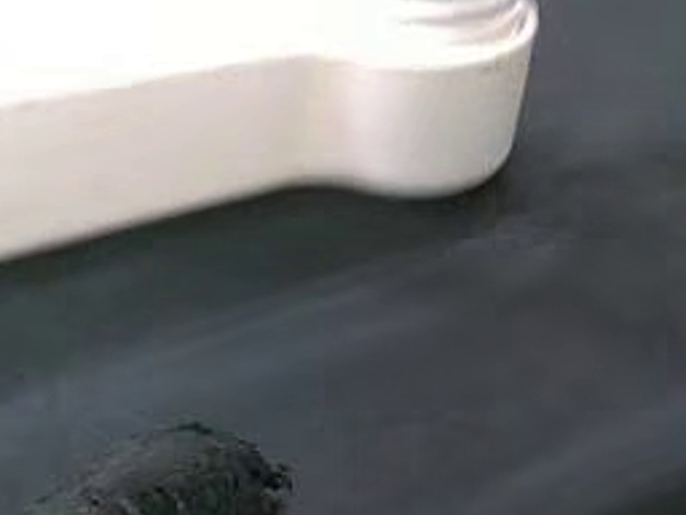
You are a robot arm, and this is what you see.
> Depth of the socket at (x=430, y=76) from the viewer (m)?
About 0.284 m
> Hey, which is nearer the camera, pixel (x=357, y=9) or pixel (x=392, y=492)?
Pixel (x=392, y=492)
> Ranking pixel (x=269, y=178) and pixel (x=221, y=325) by distance from the camera, which comes out farther?
Pixel (x=269, y=178)
> Range to pixel (x=596, y=269) (m)?
About 0.274 m
> How far does the camera sit from pixel (x=414, y=113) (m)?
About 0.287 m
> At what distance from the camera does pixel (x=491, y=384) appear (m)?
About 0.240 m
> Let me check the distance from pixel (x=414, y=113) to the socket at (x=430, y=76). (Unit: m)
About 0.010 m
